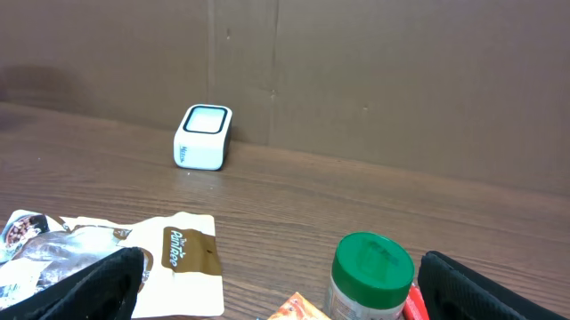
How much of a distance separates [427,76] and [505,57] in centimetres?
12.1

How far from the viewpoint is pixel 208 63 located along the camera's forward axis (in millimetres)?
616

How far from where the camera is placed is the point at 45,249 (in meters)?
0.293

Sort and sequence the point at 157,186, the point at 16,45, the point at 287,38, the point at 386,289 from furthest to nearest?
1. the point at 16,45
2. the point at 287,38
3. the point at 157,186
4. the point at 386,289

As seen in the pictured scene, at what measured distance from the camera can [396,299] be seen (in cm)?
22.9

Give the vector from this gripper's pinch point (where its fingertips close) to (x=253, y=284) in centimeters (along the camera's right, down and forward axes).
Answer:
(-3.1, 10.0, 21.6)

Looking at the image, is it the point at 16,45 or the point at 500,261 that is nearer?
the point at 500,261

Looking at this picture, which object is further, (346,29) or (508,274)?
(346,29)

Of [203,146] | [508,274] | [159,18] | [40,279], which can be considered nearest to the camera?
[40,279]

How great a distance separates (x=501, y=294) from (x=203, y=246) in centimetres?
31.8

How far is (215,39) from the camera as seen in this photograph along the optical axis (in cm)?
59.1

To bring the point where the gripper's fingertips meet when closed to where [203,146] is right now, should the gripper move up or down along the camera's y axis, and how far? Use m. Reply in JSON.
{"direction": "up", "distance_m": 0.057}

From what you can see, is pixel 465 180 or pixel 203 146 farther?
pixel 465 180

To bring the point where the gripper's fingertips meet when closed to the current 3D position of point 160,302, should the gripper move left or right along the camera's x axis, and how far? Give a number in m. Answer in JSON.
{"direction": "left", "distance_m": 0.117}

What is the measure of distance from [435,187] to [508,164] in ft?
0.489

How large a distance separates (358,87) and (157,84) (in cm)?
45.2

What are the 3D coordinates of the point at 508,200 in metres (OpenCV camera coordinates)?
(0.411, 0.076, 0.519)

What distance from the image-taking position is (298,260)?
347mm

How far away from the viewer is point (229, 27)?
0.574m

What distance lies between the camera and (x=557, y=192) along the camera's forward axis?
21.40 inches

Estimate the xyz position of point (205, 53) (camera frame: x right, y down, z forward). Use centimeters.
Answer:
(-16.3, -22.2, 60.8)

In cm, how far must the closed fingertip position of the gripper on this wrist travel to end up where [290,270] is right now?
25.5

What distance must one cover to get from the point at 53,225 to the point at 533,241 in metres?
0.635

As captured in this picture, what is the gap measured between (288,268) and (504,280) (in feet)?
0.856

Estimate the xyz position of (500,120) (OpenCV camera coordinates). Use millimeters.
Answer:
(396, -70, 520)

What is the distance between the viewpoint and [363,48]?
530 millimetres

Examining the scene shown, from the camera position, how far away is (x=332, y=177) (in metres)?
0.546
